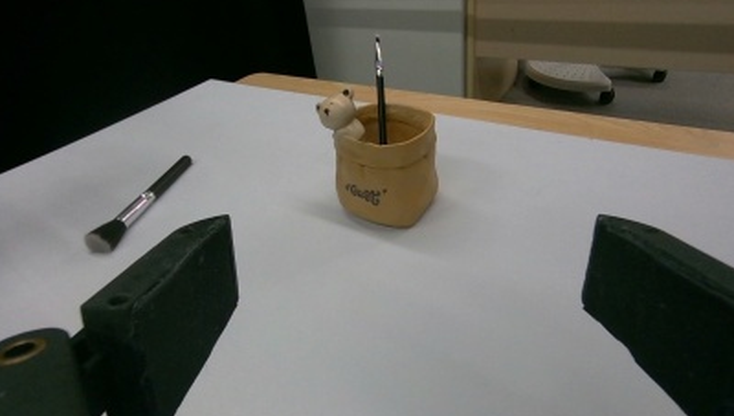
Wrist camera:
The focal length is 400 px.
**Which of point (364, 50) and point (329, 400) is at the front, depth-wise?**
point (329, 400)

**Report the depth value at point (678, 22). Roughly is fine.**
1110 mm

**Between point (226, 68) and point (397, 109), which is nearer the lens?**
point (397, 109)

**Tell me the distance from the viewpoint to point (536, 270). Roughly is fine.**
267 mm

